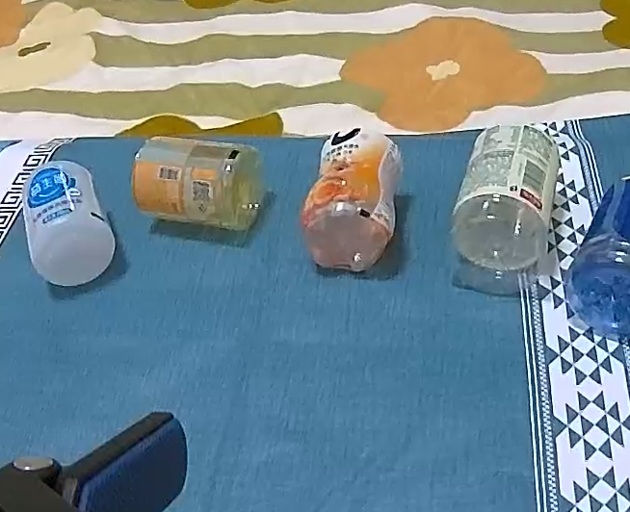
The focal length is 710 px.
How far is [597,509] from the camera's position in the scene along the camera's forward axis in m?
0.335

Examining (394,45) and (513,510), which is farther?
(394,45)

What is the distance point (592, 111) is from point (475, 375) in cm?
58.2

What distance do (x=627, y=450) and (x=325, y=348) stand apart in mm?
189

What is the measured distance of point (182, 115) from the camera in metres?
0.989

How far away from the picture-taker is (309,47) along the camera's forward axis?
107.8 cm

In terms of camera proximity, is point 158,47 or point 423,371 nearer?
point 423,371

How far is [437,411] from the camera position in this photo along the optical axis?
395 mm

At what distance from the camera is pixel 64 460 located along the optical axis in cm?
39.8

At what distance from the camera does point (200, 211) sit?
496 millimetres

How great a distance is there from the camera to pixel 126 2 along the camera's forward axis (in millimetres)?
1245

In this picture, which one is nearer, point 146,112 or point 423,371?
point 423,371

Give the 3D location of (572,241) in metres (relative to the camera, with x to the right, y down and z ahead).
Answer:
(0.177, -0.010, 0.473)

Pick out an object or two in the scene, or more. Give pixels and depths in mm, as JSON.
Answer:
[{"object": "blue label", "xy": [52, 187], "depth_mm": 487}]

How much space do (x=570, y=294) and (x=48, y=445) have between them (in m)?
0.329

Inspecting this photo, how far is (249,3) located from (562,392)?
98.7cm

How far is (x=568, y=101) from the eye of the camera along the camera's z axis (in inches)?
35.08

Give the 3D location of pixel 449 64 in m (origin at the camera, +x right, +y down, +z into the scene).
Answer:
(0.190, -0.277, 1.000)
